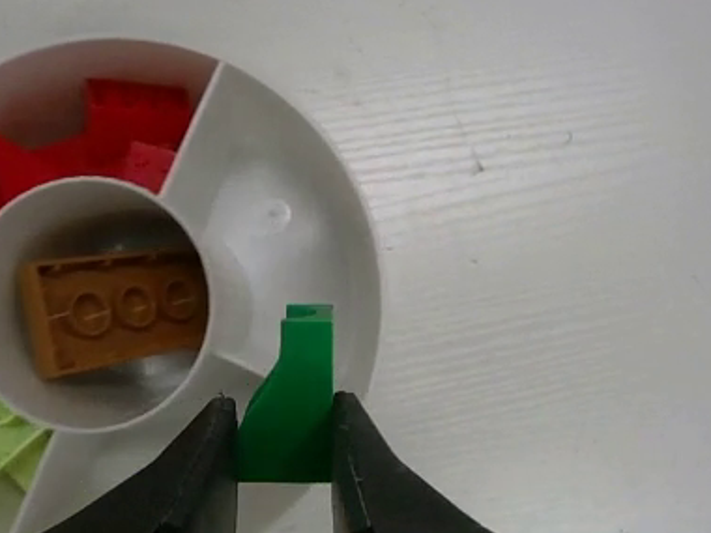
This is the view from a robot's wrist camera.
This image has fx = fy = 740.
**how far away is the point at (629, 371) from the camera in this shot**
Approx. 11.8 in.

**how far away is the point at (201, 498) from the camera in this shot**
Approx. 3.9 in.

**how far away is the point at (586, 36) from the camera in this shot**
Approx. 12.1 in.

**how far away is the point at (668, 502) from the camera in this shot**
Approx. 11.7 in.

